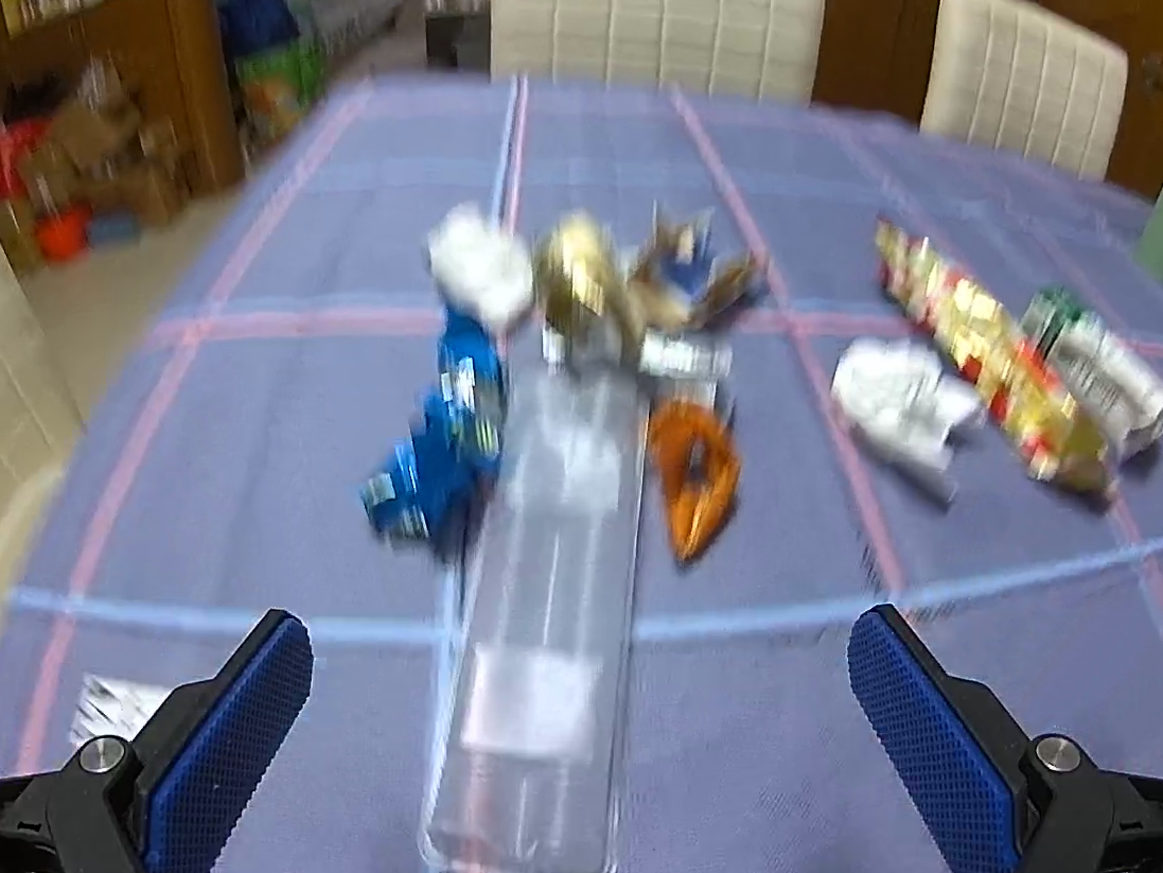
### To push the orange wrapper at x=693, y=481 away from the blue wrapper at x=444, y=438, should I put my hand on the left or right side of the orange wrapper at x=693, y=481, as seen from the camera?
left

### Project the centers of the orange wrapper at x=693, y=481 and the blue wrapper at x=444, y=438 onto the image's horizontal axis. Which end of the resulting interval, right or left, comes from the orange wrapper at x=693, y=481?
right

